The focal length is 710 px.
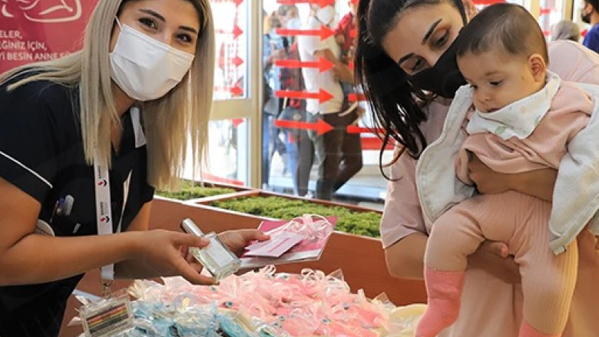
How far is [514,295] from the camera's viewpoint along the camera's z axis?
4.68 feet

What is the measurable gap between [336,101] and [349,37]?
1.69 ft

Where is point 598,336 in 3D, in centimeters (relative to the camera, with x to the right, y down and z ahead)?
(56, 31, 138)

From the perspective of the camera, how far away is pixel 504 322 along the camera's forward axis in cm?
143

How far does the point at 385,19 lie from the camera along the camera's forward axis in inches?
59.0

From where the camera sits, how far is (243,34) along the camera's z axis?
5.56m

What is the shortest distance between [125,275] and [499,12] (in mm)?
1090

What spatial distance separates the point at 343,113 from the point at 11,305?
448 centimetres

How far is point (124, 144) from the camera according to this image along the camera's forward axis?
162 centimetres

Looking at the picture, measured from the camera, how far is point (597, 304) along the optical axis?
1.37 m

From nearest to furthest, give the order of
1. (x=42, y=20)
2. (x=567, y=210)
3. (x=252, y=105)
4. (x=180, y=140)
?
(x=567, y=210) < (x=180, y=140) < (x=42, y=20) < (x=252, y=105)

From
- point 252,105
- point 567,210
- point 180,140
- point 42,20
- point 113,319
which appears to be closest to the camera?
point 567,210

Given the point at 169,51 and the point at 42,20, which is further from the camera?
the point at 42,20

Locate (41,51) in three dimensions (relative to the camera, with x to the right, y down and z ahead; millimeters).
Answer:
(-1152, -523, 3092)

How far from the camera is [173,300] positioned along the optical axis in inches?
78.7

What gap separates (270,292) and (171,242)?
99cm

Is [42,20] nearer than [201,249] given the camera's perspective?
No

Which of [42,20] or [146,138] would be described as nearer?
[146,138]

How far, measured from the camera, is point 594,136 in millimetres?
1237

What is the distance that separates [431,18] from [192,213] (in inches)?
81.3

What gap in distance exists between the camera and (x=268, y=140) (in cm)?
582

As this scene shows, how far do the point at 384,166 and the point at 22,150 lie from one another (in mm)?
795

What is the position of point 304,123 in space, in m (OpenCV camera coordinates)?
(0.04, -0.37, 5.82)
